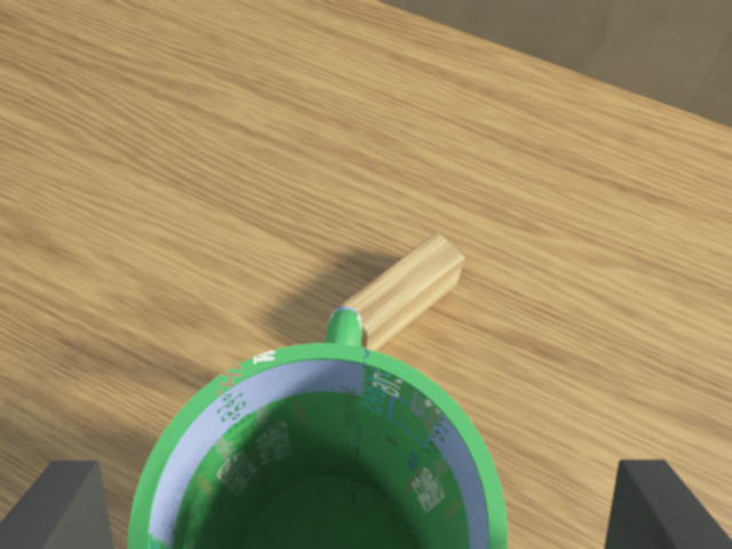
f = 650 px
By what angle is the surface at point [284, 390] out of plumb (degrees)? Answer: 0 degrees
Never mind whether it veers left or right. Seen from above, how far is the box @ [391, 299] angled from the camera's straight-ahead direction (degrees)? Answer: 45 degrees
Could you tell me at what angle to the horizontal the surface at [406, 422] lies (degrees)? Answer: 89 degrees
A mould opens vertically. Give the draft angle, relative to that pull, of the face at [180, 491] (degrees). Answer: 0 degrees
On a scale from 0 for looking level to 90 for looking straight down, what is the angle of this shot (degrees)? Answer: 60 degrees
